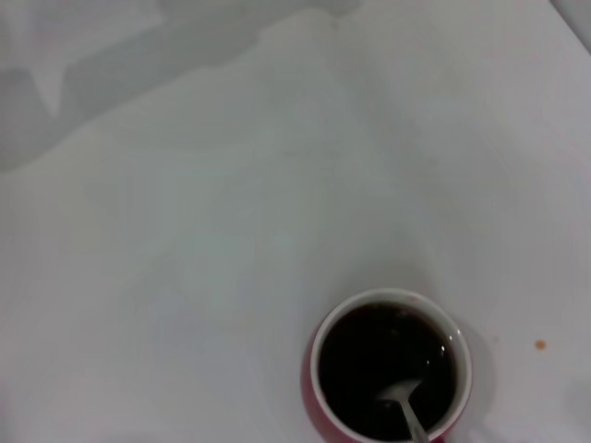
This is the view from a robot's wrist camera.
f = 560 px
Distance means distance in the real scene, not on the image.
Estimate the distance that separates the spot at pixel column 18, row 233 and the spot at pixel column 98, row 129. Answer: 9.5 centimeters
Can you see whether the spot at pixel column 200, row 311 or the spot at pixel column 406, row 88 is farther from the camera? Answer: the spot at pixel column 406, row 88
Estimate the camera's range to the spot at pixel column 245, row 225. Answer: 39.1 centimeters
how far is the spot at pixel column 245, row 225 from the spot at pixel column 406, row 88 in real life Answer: 16.4 centimeters
